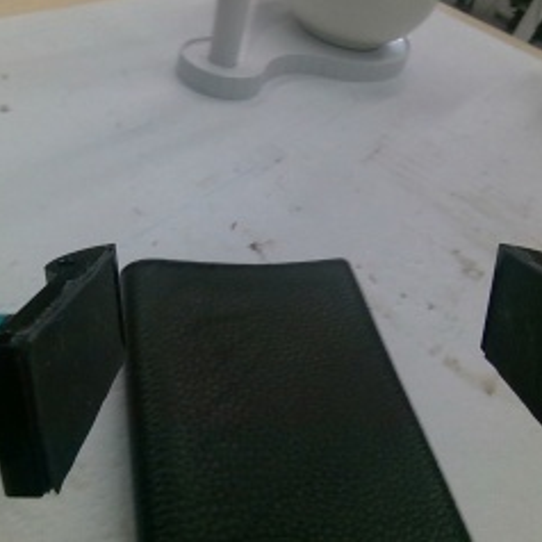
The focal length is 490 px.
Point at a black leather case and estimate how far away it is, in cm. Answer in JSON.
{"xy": [281, 452], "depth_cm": 14.6}
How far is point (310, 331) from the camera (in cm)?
18.1
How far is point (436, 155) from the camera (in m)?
0.340
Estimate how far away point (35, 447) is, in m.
0.072
